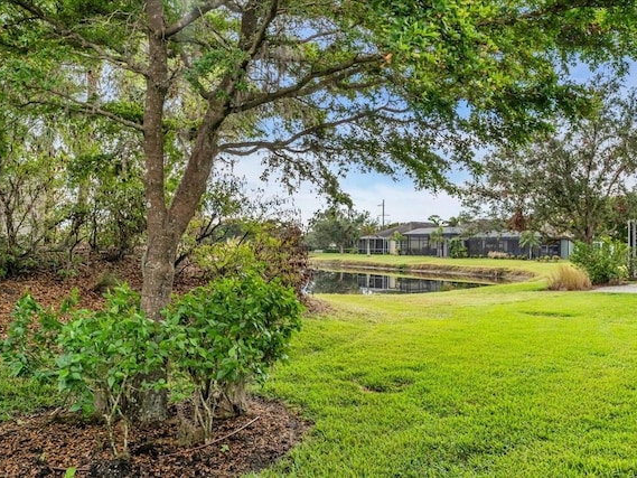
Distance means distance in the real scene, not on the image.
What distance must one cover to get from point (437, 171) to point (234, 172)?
3834 mm

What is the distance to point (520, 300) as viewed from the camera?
38.6ft

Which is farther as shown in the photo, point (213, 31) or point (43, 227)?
point (43, 227)

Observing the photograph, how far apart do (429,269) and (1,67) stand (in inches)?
1112

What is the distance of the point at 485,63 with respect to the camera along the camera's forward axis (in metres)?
2.25

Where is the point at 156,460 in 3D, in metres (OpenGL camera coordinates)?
(-1.00, -1.37, -2.86)

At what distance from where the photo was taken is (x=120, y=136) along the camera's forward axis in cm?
570

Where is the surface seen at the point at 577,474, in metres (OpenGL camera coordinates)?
(1.54, -1.40, -2.67)

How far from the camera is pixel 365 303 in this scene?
36.8ft

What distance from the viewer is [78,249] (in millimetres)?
7960

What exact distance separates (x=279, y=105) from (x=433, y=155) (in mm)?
1638

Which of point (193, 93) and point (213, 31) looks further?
point (193, 93)

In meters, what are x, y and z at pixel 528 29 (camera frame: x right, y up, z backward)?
(1.31, 1.30, -2.79)

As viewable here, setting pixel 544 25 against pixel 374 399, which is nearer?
pixel 544 25

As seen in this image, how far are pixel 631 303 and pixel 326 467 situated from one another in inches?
379

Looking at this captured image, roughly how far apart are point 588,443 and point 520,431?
44 cm

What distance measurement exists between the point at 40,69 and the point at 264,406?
3.13 metres

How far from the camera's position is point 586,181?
16527 mm

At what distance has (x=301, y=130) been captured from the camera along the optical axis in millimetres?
4902

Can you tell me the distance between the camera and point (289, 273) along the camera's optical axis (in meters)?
8.56

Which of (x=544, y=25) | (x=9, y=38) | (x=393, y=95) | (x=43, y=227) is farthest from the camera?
(x=43, y=227)

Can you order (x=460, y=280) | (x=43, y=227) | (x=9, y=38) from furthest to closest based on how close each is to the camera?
(x=460, y=280) > (x=43, y=227) > (x=9, y=38)

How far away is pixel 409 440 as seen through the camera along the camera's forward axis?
3167 mm
